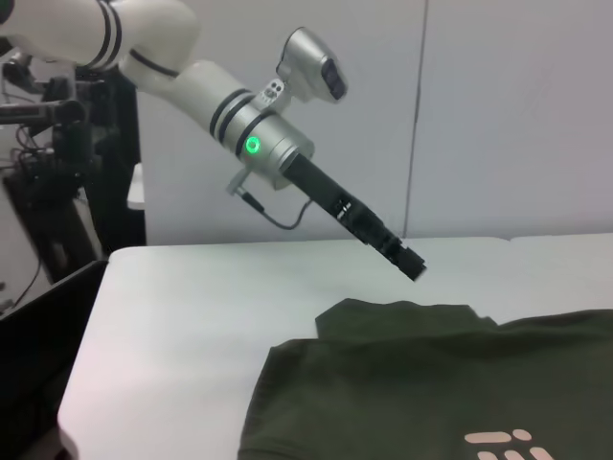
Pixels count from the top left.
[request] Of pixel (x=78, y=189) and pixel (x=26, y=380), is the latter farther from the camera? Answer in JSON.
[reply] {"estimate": false}
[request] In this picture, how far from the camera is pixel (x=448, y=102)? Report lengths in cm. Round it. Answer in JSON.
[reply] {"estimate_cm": 86}
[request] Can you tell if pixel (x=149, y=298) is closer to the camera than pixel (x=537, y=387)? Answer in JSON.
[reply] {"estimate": false}
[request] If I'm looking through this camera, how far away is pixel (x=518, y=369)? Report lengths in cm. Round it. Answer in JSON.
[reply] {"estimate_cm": 55}
